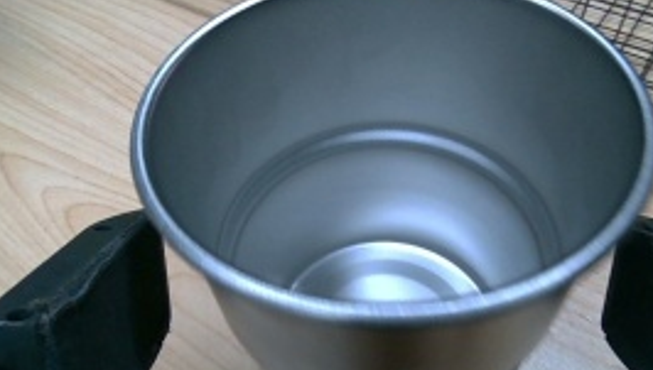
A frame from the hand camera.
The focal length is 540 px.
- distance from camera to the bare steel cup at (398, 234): 15.0 cm
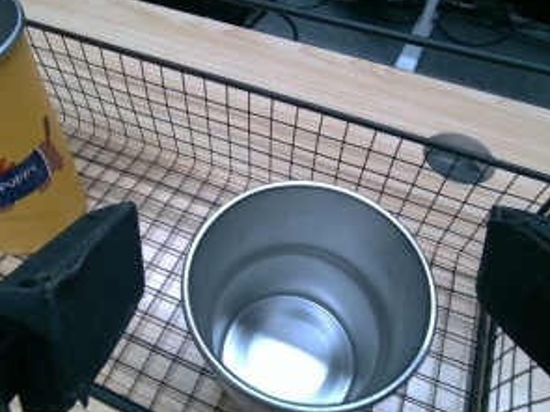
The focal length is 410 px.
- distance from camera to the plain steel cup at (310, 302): 20.1 cm
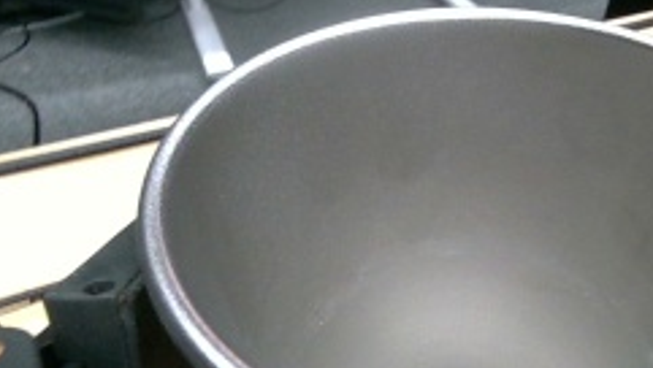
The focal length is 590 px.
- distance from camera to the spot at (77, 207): 30.5 cm
